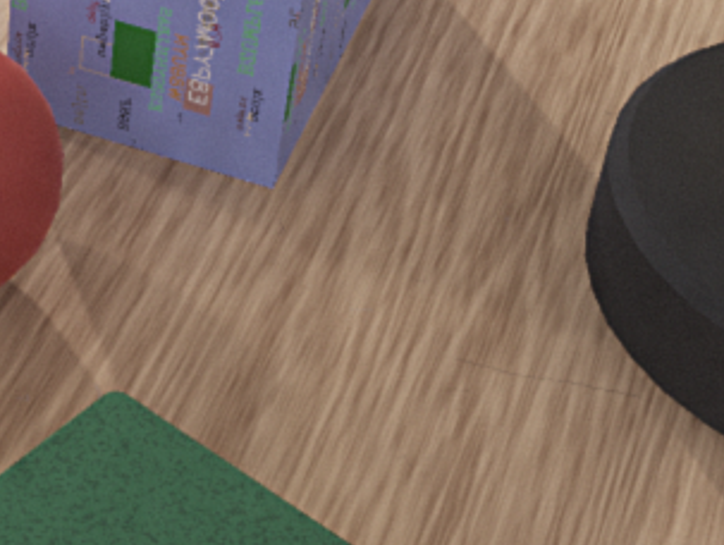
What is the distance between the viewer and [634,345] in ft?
1.763

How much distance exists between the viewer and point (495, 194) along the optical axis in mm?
584

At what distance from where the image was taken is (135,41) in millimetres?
555

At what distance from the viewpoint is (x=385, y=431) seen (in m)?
0.516

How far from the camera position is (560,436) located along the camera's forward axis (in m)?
0.523
